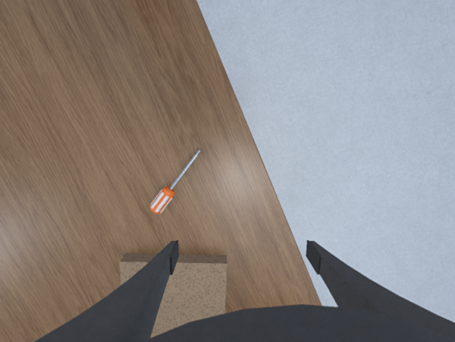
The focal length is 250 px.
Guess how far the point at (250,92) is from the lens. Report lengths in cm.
111.0

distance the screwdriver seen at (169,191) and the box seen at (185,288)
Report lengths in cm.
17.4

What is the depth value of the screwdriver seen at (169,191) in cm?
41.8

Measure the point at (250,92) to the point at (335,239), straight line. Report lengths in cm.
83.0

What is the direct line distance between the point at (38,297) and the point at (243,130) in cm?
49.2

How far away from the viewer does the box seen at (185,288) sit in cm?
43.4

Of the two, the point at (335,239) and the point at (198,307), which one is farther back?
point at (335,239)

